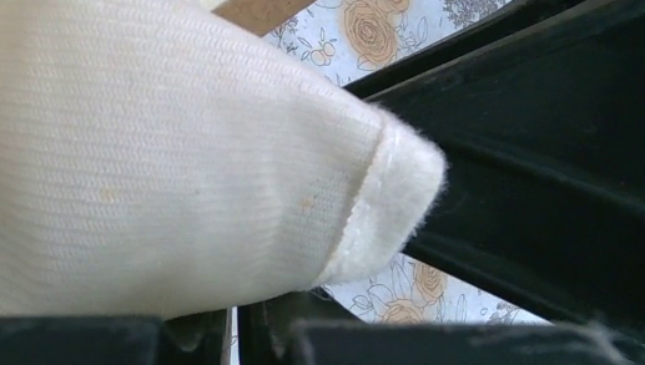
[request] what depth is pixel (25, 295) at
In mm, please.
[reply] 68 millimeters
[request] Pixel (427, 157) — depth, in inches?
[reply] 3.4 inches
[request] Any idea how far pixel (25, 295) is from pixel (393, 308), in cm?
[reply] 23.4 centimeters
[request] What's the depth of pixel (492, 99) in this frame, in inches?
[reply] 4.1 inches
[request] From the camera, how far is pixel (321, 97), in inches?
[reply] 3.0 inches
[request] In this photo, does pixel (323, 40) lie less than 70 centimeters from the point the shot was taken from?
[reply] yes
